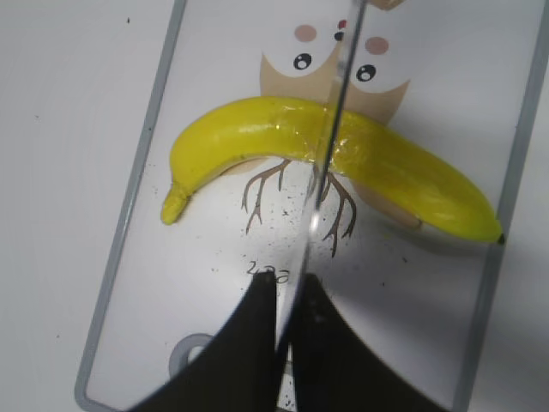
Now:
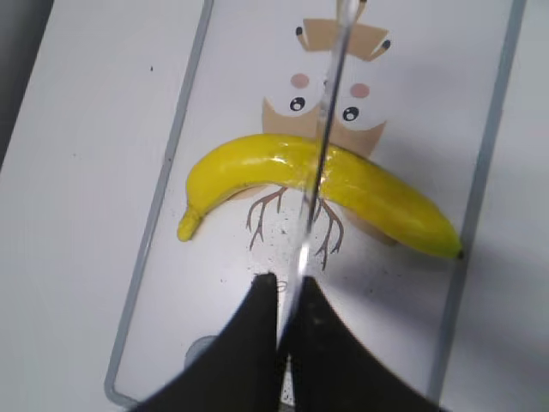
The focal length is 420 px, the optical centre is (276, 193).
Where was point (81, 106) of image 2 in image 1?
[44, 64]
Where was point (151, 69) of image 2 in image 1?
[127, 20]
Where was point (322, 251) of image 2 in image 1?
[331, 236]
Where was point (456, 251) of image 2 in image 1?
[497, 235]
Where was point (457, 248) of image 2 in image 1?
[498, 231]
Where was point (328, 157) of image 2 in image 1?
[343, 124]
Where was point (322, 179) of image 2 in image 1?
[335, 150]
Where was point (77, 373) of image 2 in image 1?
[46, 376]
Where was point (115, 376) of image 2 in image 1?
[89, 379]
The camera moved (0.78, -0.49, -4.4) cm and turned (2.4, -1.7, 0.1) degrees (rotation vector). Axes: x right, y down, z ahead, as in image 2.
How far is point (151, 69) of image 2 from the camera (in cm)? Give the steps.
Match in image 1: (127, 20)
Lens distortion: small
Without the rotation = (127, 20) rotated by (-2.4, 1.7, -0.1) degrees = (143, 42)
Parallax in y = 42 - 69 = -27 px
Pixels from centre = 42 - 193 = -151 px
Depth = (focal length * move down - pixels from centre * move ahead) / parallax = (420 * (-0.49) - (-151) * (-4.4)) / (-27) = (-205.8 - 664.4) / (-27) = -870.2 / (-27) = 32.2 cm
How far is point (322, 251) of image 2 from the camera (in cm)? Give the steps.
Match in image 1: (331, 236)
Lens distortion: small
Without the rotation = (331, 236) rotated by (-2.4, 1.7, -0.1) degrees = (344, 254)
Parallax in x = 344 - 322 = 22 px
Pixels from centre = 344 - 276 = 68 px
Depth = (focal length * move right - pixels from centre * move ahead) / parallax = (420 * 0.78 - 68 * (-4.4)) / 22 = (327.6 - (-299.2)) / 22 = 626.8 / 22 = 28.5 cm
